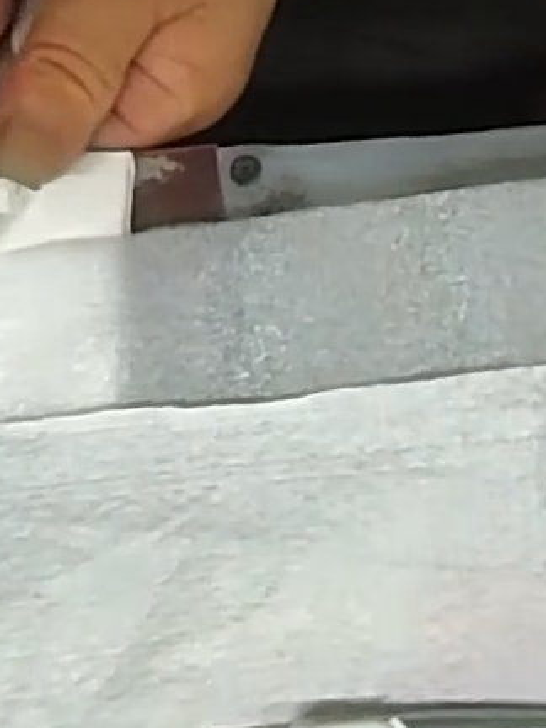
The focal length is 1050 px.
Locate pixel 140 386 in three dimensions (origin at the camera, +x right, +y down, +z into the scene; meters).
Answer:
(-0.028, 0.005, 0.234)

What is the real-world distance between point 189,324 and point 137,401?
2.1 cm

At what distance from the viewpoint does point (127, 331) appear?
234 mm

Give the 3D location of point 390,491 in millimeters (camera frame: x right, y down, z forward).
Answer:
(25, 27, 221)

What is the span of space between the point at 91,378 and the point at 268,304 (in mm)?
44

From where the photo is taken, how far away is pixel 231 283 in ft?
0.737

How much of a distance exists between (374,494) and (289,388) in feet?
0.095

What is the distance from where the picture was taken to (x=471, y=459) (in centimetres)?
21.8

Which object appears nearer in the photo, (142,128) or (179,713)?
(179,713)

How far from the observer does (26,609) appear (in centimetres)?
23.3

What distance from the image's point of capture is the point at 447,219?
212mm

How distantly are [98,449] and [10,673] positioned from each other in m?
0.050

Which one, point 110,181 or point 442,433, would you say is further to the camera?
point 110,181

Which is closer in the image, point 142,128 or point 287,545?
point 287,545

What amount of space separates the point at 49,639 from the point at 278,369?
75 mm

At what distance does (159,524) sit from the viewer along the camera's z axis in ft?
0.758

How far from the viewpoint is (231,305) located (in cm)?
22.6

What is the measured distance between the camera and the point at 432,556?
22.1 centimetres

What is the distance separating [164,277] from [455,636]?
99 millimetres

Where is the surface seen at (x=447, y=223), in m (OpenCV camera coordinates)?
(0.036, -0.029, 0.212)

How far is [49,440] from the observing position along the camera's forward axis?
9.32 inches
